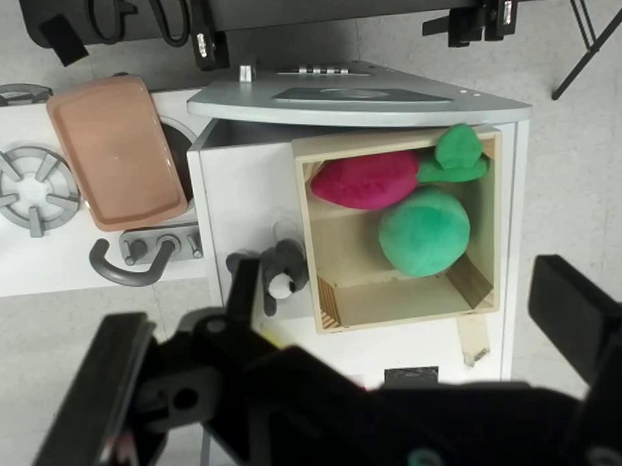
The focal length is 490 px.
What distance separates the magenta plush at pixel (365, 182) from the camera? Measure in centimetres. 33.0 cm
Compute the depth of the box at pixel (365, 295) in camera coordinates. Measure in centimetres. 39.9 cm
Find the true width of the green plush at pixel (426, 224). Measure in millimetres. 64 mm
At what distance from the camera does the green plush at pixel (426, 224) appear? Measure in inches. 13.2 in
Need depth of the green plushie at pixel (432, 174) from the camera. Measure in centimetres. 33.6 cm
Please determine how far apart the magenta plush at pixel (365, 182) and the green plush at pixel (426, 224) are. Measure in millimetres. 51 mm
